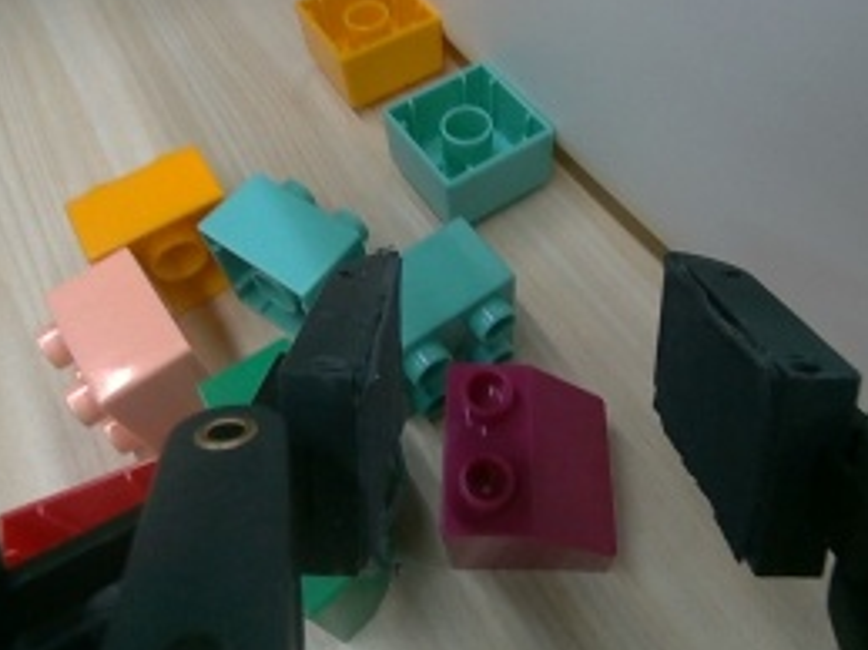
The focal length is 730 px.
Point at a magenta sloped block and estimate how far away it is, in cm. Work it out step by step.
Location: (521, 464)
Edges: (531, 366), (531, 567)
Span in pixels = 567 − 366 = 201 px
Actual span ≈ 3.7 cm
Distance from the camera = focal length × actual span / span in pixels = 730 × 3.7 / 201 = 13.4 cm
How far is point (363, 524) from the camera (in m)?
0.074
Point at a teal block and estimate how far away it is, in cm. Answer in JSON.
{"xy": [457, 299], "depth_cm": 14.3}
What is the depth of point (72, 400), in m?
0.137
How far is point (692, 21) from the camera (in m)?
0.123
